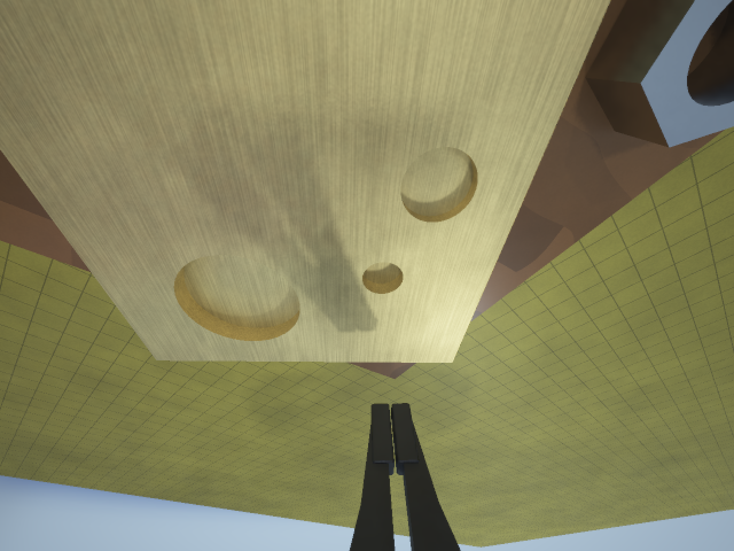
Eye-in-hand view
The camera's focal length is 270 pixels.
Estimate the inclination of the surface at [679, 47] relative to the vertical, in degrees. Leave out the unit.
90

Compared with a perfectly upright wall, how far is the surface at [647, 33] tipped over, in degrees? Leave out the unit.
0

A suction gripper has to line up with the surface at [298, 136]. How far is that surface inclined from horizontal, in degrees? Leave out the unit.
0

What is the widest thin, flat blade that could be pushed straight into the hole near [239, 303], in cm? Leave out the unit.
5

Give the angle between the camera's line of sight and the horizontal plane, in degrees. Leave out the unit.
51

